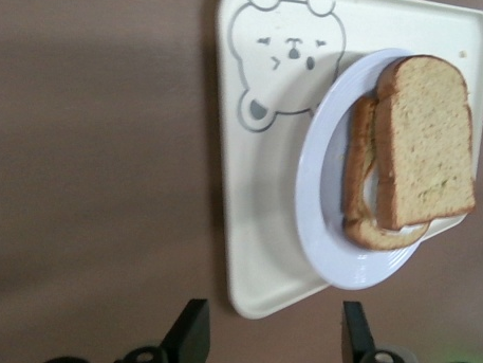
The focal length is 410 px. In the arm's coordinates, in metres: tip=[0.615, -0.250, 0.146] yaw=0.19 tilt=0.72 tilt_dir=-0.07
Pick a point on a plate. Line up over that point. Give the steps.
Plate: pixel (353, 267)
Where the gripper would land: (143, 233)
Gap right in the picture ≈ 0.178 m
Gap up in the picture ≈ -0.074 m
Picture right, in the arm's axes = (cos(yaw), sin(yaw)) = (cos(0.19), sin(0.19)) = (0.982, 0.189)
Picture up, in the arm's axes = (-sin(yaw), cos(yaw)) = (-0.189, 0.982)
Move = gap right × picture right + gap up × picture up = 0.178 × (0.982, 0.189) + (-0.074) × (-0.189, 0.982) = (0.189, -0.039) m
Target = tip + move = (0.615, -0.250) + (0.189, -0.039) = (0.804, -0.289) m
Distance to move = √(0.189² + (-0.039)²) = 0.193 m
Lined up already (within 0.02 m)? 0.193 ≥ 0.02, so no
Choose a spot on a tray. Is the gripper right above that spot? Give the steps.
Tray: pixel (292, 33)
Where the gripper would land: (143, 233)
Gap right in the picture ≈ 0.127 m
Gap up in the picture ≈ 0.132 m
Picture right, in the arm's axes = (cos(yaw), sin(yaw)) = (cos(0.19), sin(0.19)) = (0.982, 0.189)
Picture up, in the arm's axes = (-sin(yaw), cos(yaw)) = (-0.189, 0.982)
Move = gap right × picture right + gap up × picture up = 0.127 × (0.982, 0.189) + 0.132 × (-0.189, 0.982) = (0.100, 0.154) m
Target = tip + move = (0.615, -0.250) + (0.100, 0.154) = (0.715, -0.096) m
Distance to move = √(0.100² + 0.154²) = 0.184 m
Lined up (within 0.02 m)? 0.184 ≥ 0.02, so no
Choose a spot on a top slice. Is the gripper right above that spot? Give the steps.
Top slice: pixel (423, 118)
Where the gripper would land: (143, 233)
Gap right in the picture ≈ 0.220 m
Gap up in the picture ≈ 0.064 m
Picture right, in the arm's axes = (cos(yaw), sin(yaw)) = (cos(0.19), sin(0.19)) = (0.982, 0.189)
Picture up, in the arm's axes = (-sin(yaw), cos(yaw)) = (-0.189, 0.982)
Move = gap right × picture right + gap up × picture up = 0.220 × (0.982, 0.189) + 0.064 × (-0.189, 0.982) = (0.204, 0.104) m
Target = tip + move = (0.615, -0.250) + (0.204, 0.104) = (0.819, -0.146) m
Distance to move = √(0.204² + 0.104²) = 0.229 m
Lined up (within 0.02 m)? 0.229 ≥ 0.02, so no
